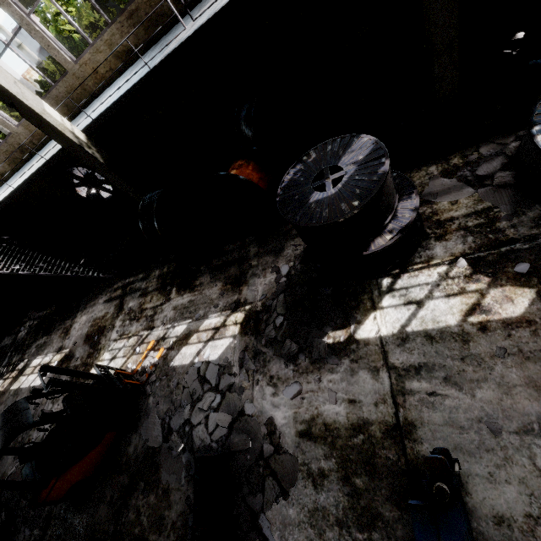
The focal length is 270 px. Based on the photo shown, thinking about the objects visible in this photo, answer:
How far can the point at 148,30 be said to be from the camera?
7.75m

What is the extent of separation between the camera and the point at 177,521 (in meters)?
5.23

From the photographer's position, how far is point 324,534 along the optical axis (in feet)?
13.2

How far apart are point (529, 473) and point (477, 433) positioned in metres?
0.58

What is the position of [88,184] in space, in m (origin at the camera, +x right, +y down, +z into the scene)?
(-8.37, -3.94, 12.42)

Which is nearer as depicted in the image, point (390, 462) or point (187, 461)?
point (390, 462)

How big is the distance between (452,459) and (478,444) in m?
0.49

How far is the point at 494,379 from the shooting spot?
3836 millimetres

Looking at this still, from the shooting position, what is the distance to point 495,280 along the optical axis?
14.4 ft

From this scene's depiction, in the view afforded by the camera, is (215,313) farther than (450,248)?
Yes

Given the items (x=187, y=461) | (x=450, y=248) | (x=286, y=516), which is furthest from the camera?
(x=187, y=461)

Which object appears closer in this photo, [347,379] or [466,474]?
[466,474]

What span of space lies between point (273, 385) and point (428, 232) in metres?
4.35

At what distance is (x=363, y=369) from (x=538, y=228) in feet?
12.1

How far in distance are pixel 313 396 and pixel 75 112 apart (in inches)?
479

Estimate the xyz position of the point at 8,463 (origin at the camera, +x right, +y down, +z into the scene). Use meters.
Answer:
(-8.83, 6.50, 9.10)

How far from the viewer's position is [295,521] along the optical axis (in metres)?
4.27

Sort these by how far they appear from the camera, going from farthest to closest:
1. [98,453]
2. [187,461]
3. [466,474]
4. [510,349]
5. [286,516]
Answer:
[98,453]
[187,461]
[286,516]
[510,349]
[466,474]

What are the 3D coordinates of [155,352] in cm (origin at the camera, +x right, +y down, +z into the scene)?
(-334, 238, 782)

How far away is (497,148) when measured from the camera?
17.6 feet

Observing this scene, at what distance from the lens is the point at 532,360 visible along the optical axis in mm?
3729

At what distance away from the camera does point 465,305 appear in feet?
14.5

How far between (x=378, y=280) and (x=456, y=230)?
167cm
